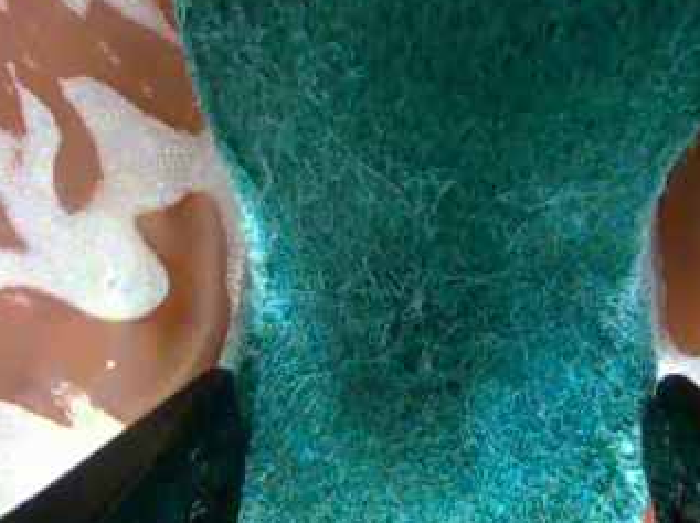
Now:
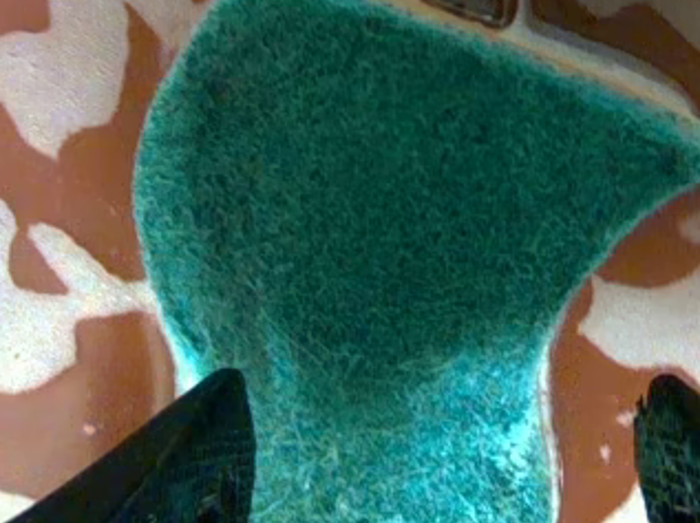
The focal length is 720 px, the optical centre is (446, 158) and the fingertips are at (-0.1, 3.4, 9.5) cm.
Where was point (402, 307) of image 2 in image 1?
[507, 122]
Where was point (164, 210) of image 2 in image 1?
[209, 6]
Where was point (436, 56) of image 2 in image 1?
out of view
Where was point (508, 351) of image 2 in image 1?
[625, 187]
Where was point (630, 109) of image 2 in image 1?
out of view
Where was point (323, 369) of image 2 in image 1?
[405, 200]
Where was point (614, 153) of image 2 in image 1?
out of view
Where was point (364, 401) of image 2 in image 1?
[455, 240]
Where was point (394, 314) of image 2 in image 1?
[495, 130]
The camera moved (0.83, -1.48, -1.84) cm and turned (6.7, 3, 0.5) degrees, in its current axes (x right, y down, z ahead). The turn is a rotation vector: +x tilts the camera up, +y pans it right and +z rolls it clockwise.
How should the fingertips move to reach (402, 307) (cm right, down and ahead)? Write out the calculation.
Match in image 1: (507, 122)
Lens distortion: small
Without the rotation = (507, 122) rotated by (-6.7, -3, -0.5) degrees = (469, 206)
Shift in y = 206 - 307 = -101 px
Pixels from centre = 206 - 158 = 48 px
Depth = (focal length * move down - pixels from centre * move ahead) / shift = (720 * (-1.48) - 48 * (-1.84)) / (-101) = (-1065.6 - (-88.32)) / (-101) = -977.28 / (-101) = 9.7 cm
Right of the camera = (x - centre x) * depth / focal length = (402 - 446) * 9.7 / 720 = -0.6 cm
Down from the camera = (y - centre y) * depth / focal length = (307 - 158) * 9.7 / 720 = 2.0 cm
Offset = (right, down, depth) - fingertips = (-0.6, 2.0, 9.7) - (-0.1, 3.4, 9.5) = (-0.5, -1.4, 0.2) cm
Between the fingers? maybe
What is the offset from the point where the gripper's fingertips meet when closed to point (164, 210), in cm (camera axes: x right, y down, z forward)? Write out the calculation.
Match in image 1: (209, 6)
Lens distortion: small
Without the rotation = (209, 6) rotated by (-6.7, -3, -0.5) degrees = (170, 92)
Shift in y = 92 - 210 = -118 px
Pixels from centre = 92 - 158 = -66 px
Depth = (focal length * move down - pixels from centre * move ahead) / shift = (720 * (-1.48) - (-66) * (-1.84)) / (-118) = (-1065.6 - 121.44) / (-118) = -1187.04 / (-118) = 10.1 cm
Right of the camera = (x - centre x) * depth / focal length = (164 - 446) * 10.1 / 720 = -4.0 cm
Down from the camera = (y - centre y) * depth / focal length = (210 - 158) * 10.1 / 720 = 0.7 cm
Offset = (right, down, depth) - fingertips = (-4.0, 0.7, 10.1) - (-0.1, 3.4, 9.5) = (-3.9, -2.7, 0.6) cm
Between the fingers? no
